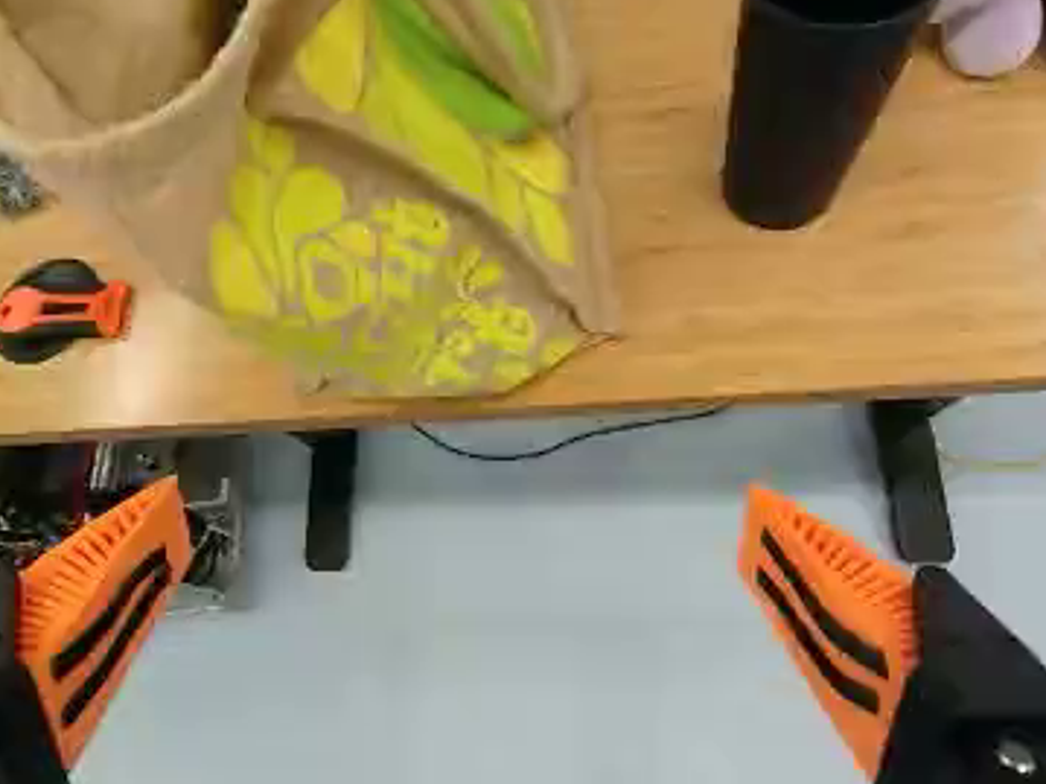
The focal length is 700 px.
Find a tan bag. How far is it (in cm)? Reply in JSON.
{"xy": [406, 196], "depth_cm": 30.8}
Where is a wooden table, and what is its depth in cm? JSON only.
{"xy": [726, 313], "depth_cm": 42.8}
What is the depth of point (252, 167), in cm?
24.2
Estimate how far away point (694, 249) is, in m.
0.451
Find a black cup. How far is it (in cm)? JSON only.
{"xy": [828, 65], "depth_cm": 31.7}
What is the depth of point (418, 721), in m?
0.925
